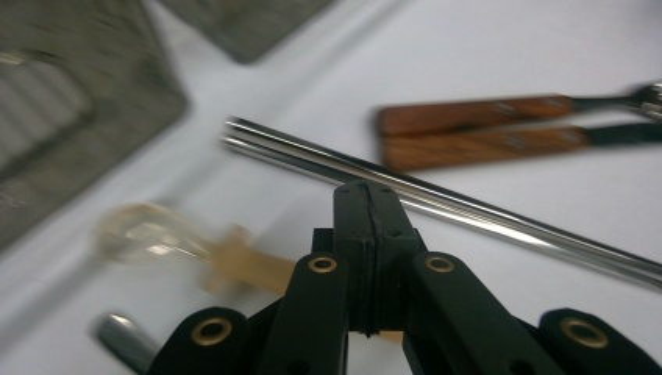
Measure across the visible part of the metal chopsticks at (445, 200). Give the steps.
Actual size ≈ 1.3 cm
Endpoints: (440, 217), (449, 190)
Apparent size = √((449 − 440)² + (217 − 190)²) = 28 px
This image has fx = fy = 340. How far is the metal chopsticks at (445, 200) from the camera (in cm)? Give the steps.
Distance from the camera = focal length × actual size ÷ apparent size = 340 × 1.3 ÷ 28 = 15.8 cm
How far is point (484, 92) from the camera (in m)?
0.178
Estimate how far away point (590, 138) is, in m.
0.164
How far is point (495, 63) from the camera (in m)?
0.187
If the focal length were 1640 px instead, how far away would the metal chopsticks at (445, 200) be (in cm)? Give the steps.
Distance from the camera = focal length × actual size ÷ apparent size = 1640 × 1.3 ÷ 28 = 76.1 cm
